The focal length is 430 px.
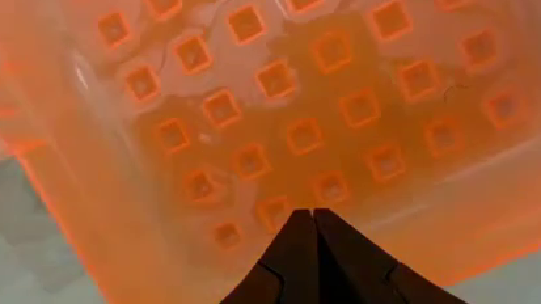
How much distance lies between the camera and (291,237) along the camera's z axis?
8.7 cm

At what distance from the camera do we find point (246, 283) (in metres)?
0.068

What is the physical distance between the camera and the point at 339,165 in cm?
13.2

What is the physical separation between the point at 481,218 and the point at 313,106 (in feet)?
0.205

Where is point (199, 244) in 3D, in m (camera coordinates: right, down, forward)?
(-0.024, 0.031, 0.145)

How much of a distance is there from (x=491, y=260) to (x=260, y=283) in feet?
0.321

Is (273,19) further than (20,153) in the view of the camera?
No

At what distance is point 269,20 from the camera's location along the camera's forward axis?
123 mm

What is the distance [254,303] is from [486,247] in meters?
0.100

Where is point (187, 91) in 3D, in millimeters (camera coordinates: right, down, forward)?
(-26, -19, 132)

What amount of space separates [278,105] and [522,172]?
7.5 cm

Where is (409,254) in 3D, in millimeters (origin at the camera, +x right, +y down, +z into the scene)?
(44, 33, 136)

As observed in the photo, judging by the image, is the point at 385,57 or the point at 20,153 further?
the point at 20,153

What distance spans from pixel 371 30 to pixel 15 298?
0.520 ft

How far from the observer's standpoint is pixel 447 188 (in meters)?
0.130

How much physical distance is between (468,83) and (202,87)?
0.257 feet

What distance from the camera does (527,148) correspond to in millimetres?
124

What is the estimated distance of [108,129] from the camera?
139 mm

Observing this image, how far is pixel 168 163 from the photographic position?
0.139 meters

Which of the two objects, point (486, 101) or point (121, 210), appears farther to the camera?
point (121, 210)

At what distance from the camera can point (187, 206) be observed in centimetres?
14.2
